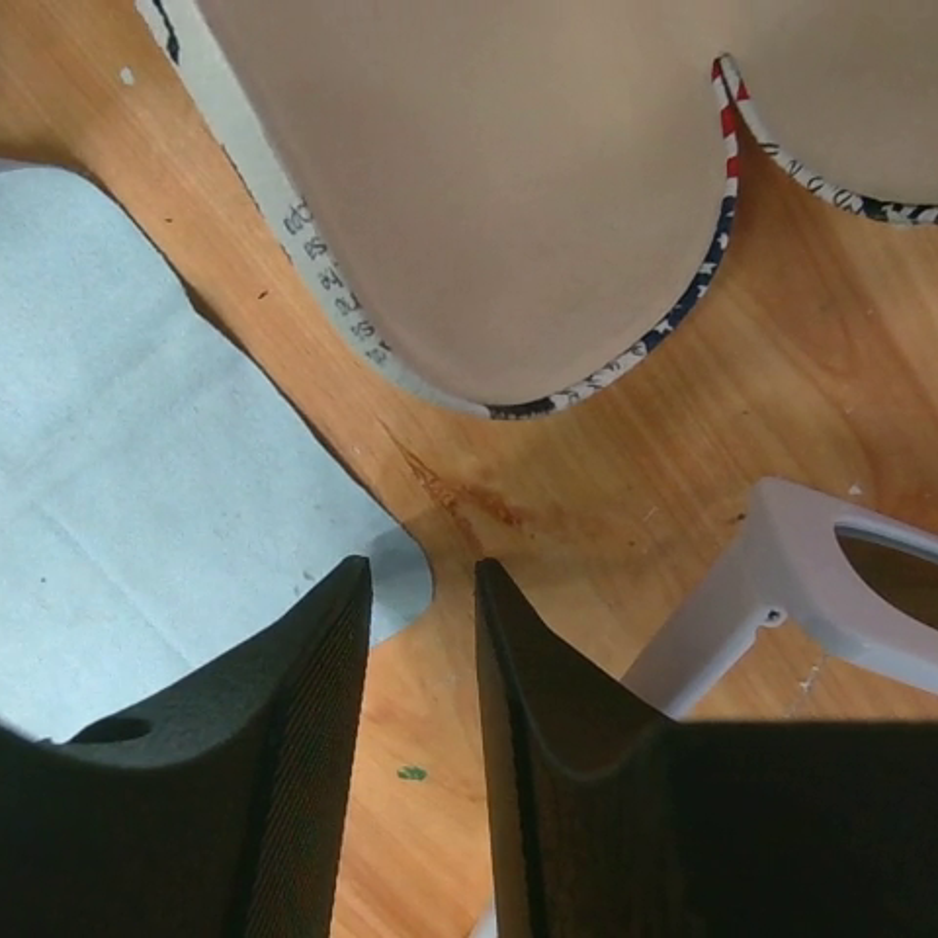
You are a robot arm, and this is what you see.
| distance, fingertips to the flag-printed case at column 512, row 196 | 2.9 inches. |
| depth of the sunglasses at column 806, row 567 | 4.1 inches. |
| the sunglasses at column 806, row 567 sideways correction | 2.0 inches to the right. |
